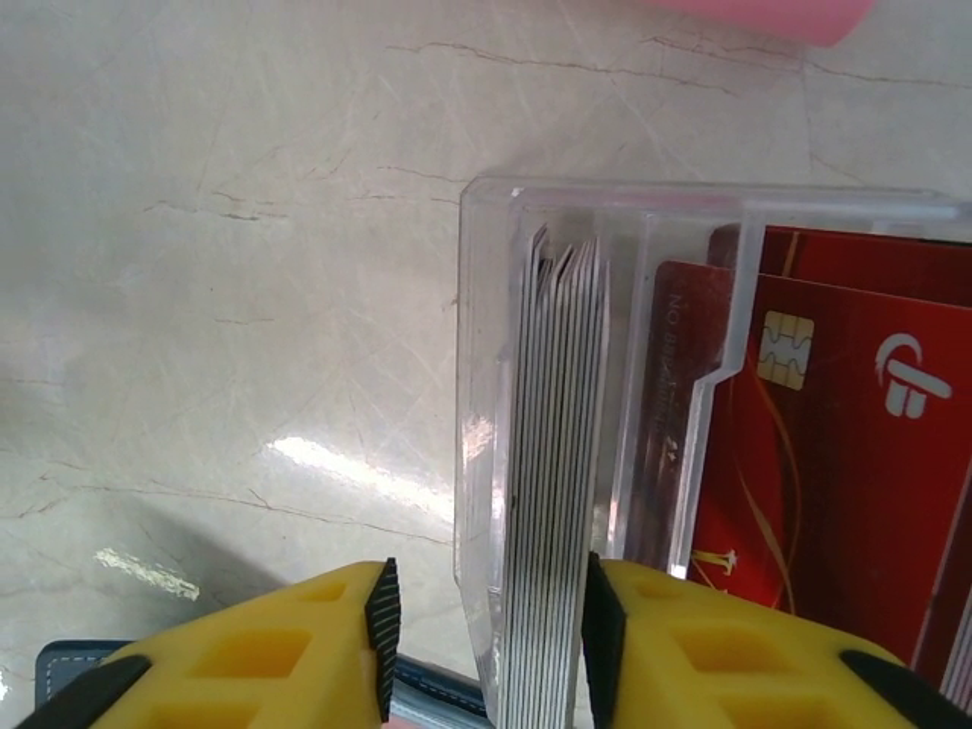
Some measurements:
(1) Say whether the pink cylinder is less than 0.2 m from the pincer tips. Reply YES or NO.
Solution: YES
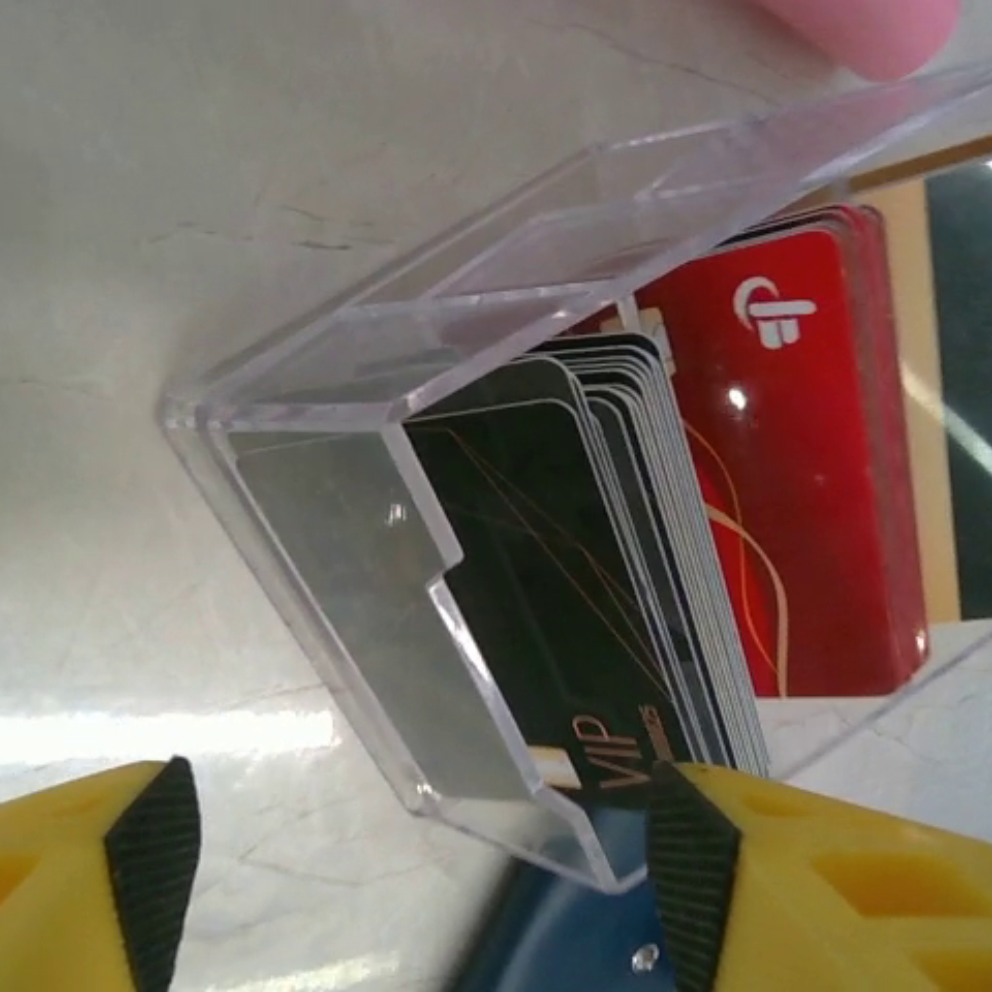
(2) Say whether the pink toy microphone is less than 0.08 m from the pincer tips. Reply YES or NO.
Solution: NO
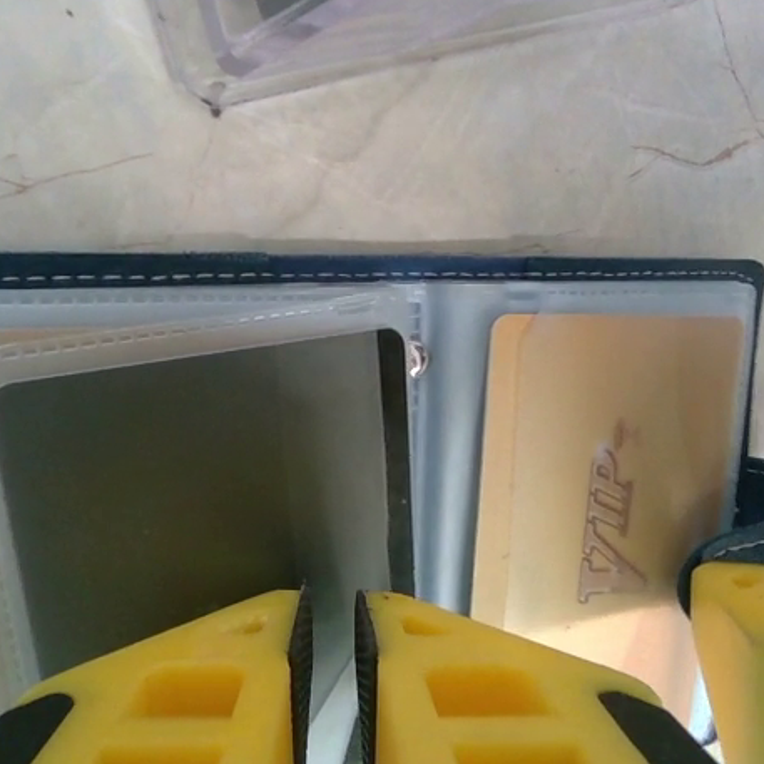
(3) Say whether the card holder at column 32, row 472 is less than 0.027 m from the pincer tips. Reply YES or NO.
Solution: NO
